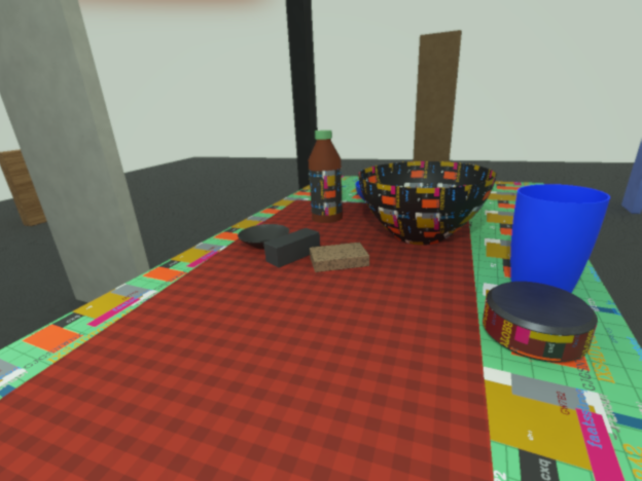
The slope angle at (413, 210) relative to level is 68 degrees.
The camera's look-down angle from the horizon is 22 degrees.
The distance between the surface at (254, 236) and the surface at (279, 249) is 12 cm.
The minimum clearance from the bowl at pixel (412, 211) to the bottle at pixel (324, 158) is 6 cm.
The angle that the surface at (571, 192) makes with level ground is 89 degrees.
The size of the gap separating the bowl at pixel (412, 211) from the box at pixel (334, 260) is 5 cm.
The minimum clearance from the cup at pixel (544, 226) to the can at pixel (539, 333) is 2 cm.
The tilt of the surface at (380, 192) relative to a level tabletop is 81 degrees.
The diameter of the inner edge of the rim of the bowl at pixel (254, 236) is 8 cm.
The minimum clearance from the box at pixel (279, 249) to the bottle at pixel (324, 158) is 11 cm.
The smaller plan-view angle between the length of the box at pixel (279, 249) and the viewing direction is 48 degrees.
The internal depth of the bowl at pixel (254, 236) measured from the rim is 2 cm.
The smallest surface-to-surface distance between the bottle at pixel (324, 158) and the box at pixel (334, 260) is 15 cm.
